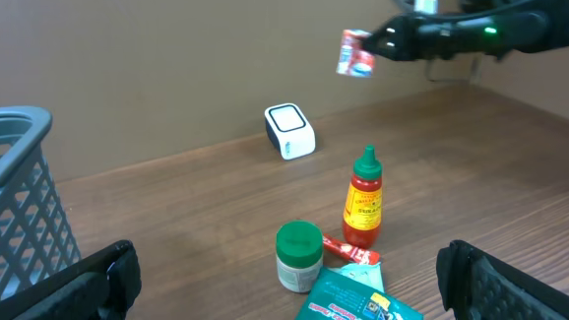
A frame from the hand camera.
Test item: indicate whether the bottle near (363, 205) is located left or right of the gripper.
a. right
b. left

a

the depth at the bottle near (363, 205)?
a. 74.0 cm
b. 47.1 cm
c. 116.2 cm
d. 182.4 cm

b

